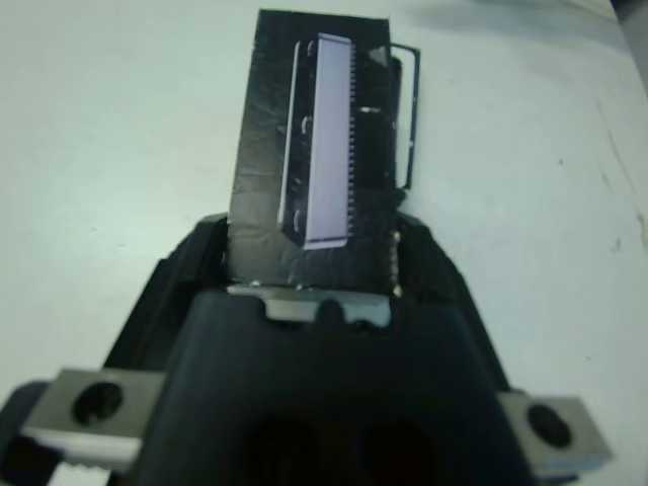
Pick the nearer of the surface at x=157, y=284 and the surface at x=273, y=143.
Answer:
the surface at x=157, y=284
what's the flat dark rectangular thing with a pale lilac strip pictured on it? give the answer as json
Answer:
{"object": "black box with a picture printed on the front"}
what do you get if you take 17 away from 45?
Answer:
45 minus 17 is 28.
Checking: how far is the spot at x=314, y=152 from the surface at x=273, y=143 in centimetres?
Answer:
about 1.5 centimeters
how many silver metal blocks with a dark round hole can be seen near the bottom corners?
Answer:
two
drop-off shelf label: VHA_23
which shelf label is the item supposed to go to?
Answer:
it's supposed to go to the shelf labelled VHA_23.
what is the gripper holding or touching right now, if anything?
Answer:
a black box
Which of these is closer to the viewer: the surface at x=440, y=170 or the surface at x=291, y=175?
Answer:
the surface at x=291, y=175
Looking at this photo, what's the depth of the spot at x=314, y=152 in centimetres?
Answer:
about 10.5 centimeters
